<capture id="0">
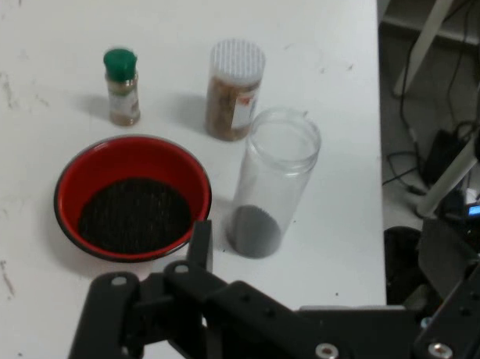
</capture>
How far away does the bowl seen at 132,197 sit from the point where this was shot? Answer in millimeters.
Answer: Around 510 millimeters.
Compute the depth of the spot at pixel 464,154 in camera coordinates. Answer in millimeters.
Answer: 1053 millimeters.
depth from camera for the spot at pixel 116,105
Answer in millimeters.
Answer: That's 580 millimeters.
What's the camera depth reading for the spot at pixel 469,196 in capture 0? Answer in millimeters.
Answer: The spot at pixel 469,196 in capture 0 sits about 1316 millimeters away.
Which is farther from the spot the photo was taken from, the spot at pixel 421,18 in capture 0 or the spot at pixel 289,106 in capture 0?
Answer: The spot at pixel 421,18 in capture 0 is further.
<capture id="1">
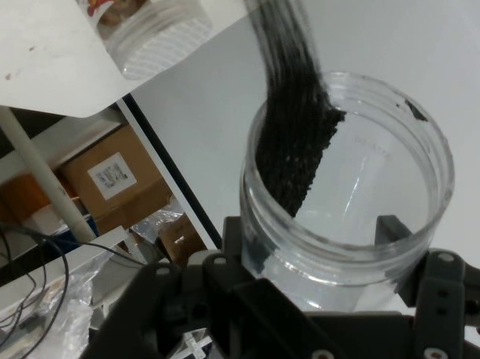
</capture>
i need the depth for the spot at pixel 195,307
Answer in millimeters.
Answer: The camera is 139 millimeters from the spot at pixel 195,307.
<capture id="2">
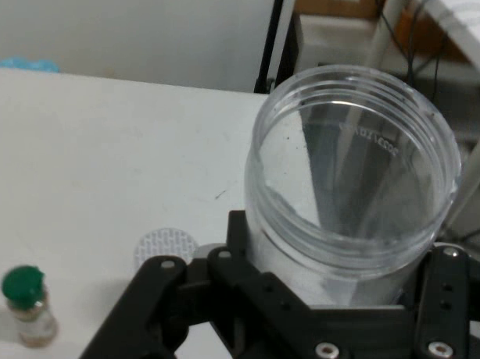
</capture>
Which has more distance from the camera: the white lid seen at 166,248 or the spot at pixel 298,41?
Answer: Farther: the spot at pixel 298,41
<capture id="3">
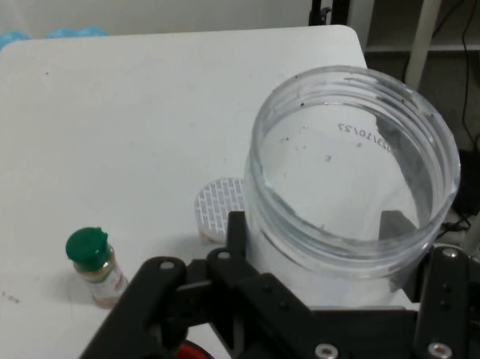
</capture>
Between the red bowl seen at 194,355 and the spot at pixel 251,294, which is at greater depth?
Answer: It would be the red bowl seen at 194,355.
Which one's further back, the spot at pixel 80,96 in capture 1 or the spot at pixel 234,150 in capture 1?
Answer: My answer is the spot at pixel 234,150 in capture 1.
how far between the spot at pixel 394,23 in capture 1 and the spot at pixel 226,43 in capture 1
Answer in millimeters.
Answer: Close to 355 millimeters.
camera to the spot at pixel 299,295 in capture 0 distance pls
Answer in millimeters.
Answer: About 502 millimeters.
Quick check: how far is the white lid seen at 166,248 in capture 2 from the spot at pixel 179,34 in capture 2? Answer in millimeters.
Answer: 823 millimeters or so.
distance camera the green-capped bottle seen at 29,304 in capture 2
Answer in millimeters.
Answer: Looks like 443 millimeters.
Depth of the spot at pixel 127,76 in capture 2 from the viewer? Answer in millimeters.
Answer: Close to 1256 millimeters.
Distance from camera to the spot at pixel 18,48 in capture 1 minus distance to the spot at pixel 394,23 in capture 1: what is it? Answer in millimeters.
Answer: Just about -503 millimeters.
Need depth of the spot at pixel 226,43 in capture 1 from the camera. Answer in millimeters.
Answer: The depth is 1058 millimeters.
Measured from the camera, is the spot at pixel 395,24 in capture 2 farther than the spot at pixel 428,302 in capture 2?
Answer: yes
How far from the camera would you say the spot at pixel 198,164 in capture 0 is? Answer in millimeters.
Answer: That's 514 millimeters.
